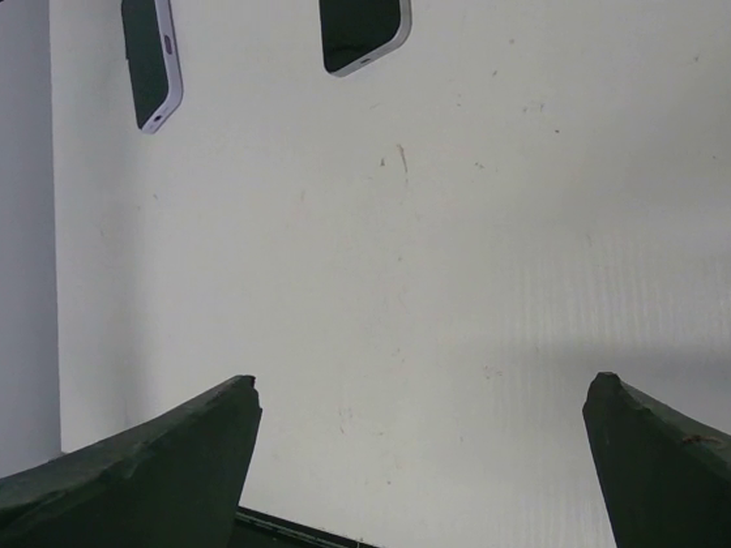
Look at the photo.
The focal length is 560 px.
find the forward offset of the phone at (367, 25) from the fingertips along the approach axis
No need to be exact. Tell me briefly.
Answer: The phone at (367, 25): 27 centimetres.
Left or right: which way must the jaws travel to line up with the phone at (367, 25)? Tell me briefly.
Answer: Should be left.
